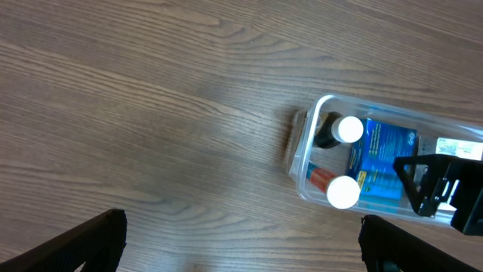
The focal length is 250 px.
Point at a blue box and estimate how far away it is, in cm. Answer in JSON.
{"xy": [386, 143], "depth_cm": 36.0}
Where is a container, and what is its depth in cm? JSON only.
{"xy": [432, 125], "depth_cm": 33.4}
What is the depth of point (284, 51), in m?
0.38
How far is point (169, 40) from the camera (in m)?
0.36
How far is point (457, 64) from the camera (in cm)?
40.6
